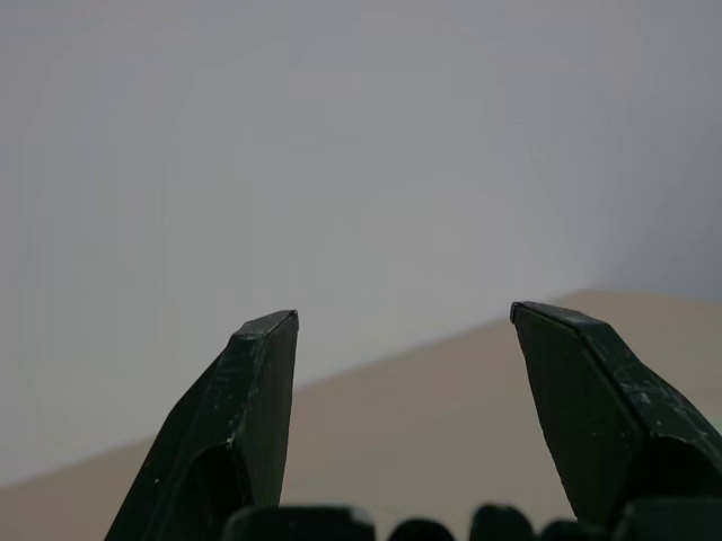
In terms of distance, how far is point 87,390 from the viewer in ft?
1.608

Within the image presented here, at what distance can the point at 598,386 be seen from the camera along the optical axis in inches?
2.66

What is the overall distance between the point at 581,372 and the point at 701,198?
1.001 m

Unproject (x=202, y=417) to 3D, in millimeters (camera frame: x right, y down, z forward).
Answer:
(-22, 20, 62)

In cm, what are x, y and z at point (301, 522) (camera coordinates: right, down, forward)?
(-0.7, 2.9, 5.2)

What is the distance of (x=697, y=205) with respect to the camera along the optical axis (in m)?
0.845

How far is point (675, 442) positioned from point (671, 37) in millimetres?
1008

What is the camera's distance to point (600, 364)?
0.069 meters

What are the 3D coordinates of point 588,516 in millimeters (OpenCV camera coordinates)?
(37, 40, 71)

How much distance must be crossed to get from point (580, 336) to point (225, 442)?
5.9 centimetres

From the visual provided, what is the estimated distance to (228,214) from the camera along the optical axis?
528 mm

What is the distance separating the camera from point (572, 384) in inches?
2.99

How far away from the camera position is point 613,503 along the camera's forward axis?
0.213ft

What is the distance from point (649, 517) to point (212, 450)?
54 millimetres

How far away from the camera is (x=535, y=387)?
3.69 inches

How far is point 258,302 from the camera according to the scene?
557mm

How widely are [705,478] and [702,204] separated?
3.320ft
